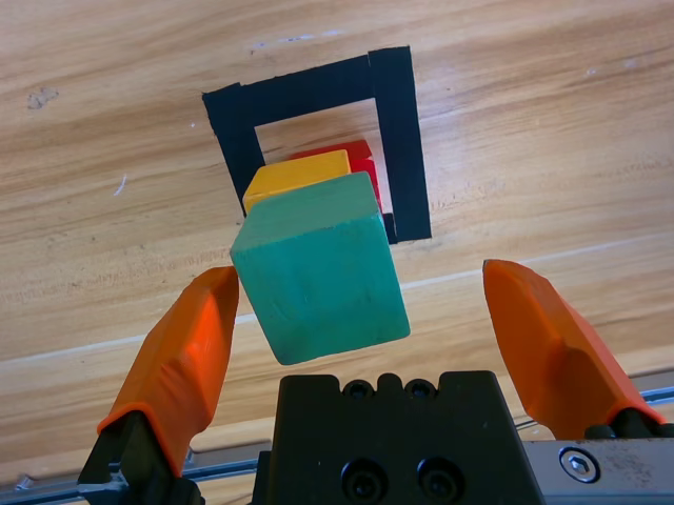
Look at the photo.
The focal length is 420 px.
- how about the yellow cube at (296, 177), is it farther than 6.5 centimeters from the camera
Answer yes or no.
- Yes.
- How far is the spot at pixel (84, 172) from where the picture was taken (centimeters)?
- 21.7 centimeters.
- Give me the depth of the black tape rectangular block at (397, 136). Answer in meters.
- 0.213 meters.
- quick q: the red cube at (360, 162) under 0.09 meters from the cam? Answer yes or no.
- No.
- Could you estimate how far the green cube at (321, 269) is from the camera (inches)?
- 4.3 inches.
